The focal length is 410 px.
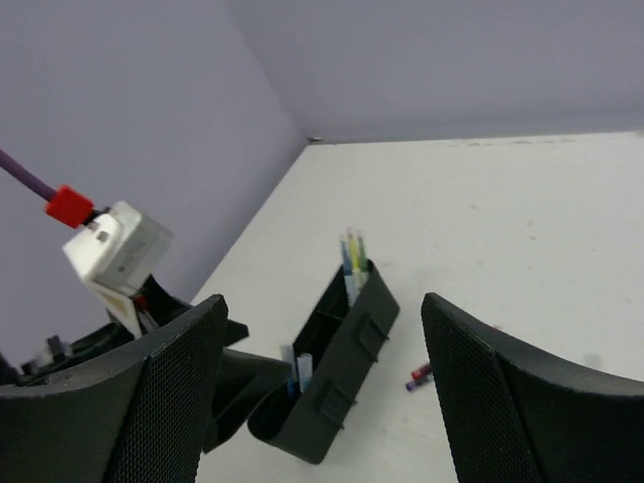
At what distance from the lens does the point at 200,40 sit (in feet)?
2.609

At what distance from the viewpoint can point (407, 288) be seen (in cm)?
56.9

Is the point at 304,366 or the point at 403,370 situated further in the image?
the point at 403,370

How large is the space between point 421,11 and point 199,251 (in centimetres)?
60.3

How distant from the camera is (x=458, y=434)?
10.9 cm

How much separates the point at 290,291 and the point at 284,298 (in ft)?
0.052

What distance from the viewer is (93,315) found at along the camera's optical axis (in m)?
0.710

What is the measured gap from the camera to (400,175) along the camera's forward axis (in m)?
0.741

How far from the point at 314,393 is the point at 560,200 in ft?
1.358

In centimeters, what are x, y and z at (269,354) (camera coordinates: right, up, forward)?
(-8.0, -17.2, 61.3)

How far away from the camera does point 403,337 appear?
0.522m

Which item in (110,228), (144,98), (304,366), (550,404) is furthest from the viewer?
(144,98)

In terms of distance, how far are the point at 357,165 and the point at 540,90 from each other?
1.144 ft

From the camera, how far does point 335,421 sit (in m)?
0.464

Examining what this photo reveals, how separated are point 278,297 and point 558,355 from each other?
42.1 centimetres

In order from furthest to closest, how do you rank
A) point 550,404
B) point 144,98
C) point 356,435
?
point 144,98 > point 356,435 > point 550,404

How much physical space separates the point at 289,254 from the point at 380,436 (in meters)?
0.375

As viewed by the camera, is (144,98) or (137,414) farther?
(144,98)

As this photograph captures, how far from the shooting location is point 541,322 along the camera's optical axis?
1.472ft

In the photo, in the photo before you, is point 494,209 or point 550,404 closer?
point 550,404

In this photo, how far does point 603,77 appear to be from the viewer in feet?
1.812

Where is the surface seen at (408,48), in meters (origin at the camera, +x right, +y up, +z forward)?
(0.146, 0.325, 0.679)

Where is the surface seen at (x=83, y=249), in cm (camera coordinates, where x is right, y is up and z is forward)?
(-12.7, -0.4, 21.4)
